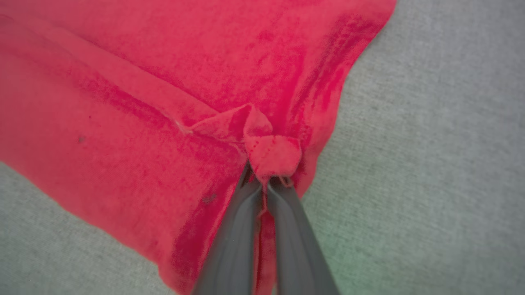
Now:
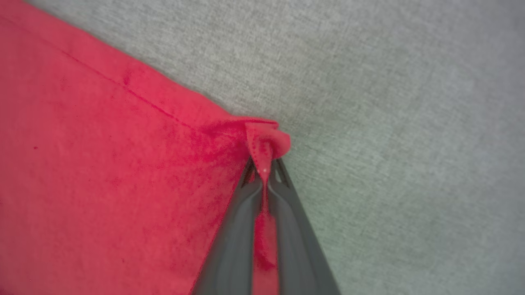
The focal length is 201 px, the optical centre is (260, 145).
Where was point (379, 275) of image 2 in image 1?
[472, 127]
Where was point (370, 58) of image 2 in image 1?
out of view
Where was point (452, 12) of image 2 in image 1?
out of view
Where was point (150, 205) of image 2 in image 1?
[243, 52]
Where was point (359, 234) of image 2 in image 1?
[438, 82]
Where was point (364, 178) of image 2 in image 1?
[424, 33]
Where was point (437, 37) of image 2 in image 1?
out of view
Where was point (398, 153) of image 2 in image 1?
[443, 17]
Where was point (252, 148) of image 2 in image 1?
moved
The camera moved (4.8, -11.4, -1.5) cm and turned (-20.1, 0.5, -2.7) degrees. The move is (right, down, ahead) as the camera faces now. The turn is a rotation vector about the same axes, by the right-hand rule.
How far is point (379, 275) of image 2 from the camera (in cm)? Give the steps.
Same point in image 1: (472, 127)
Lens distortion: too large to triangulate
Depth by eye ≈ 11.0 cm
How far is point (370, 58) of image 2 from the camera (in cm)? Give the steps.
Same point in image 1: out of view, so can't triangulate
Depth by eye ≈ 9.3 cm
